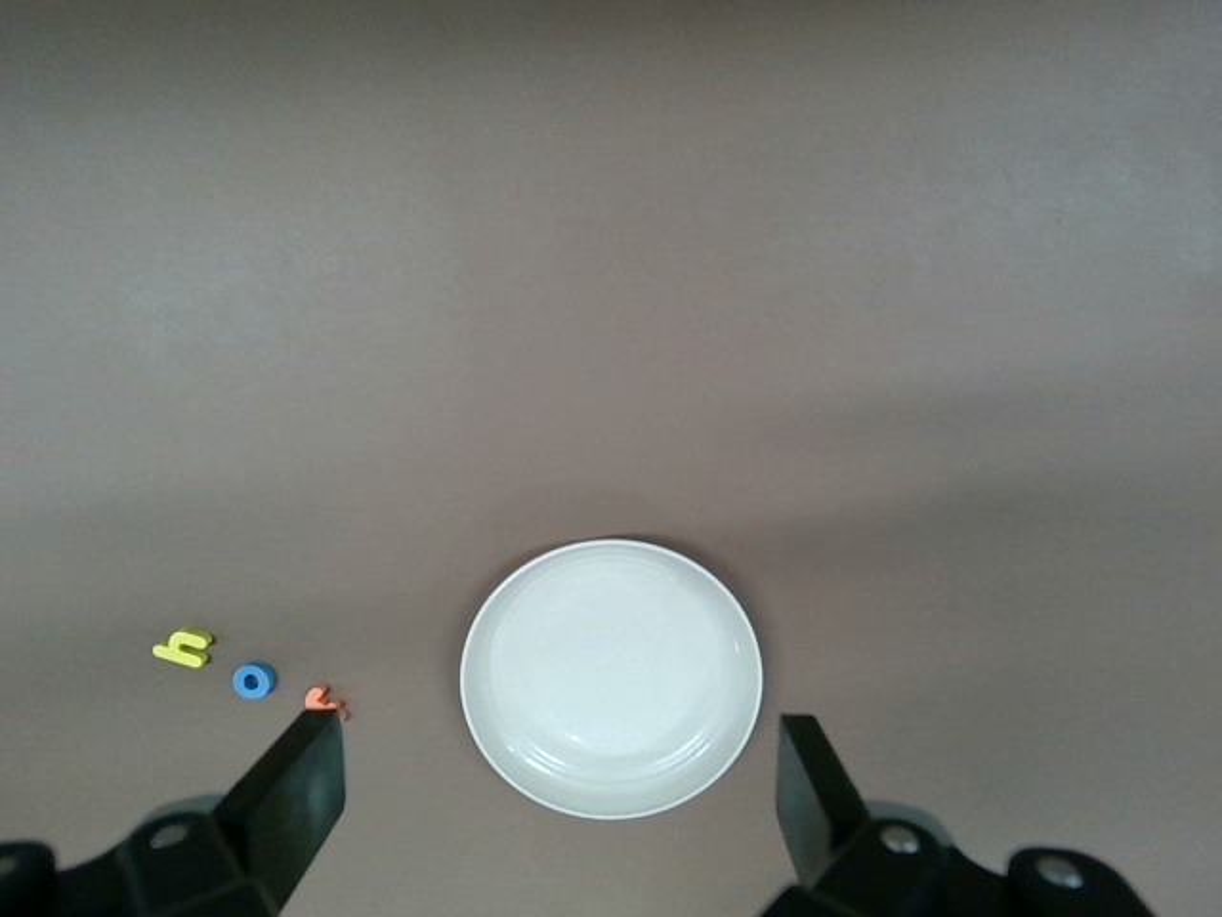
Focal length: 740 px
Let's figure out how wide the plate is.
0.198 m
How far away does the plate sit from the point where this was shot?
0.506 m
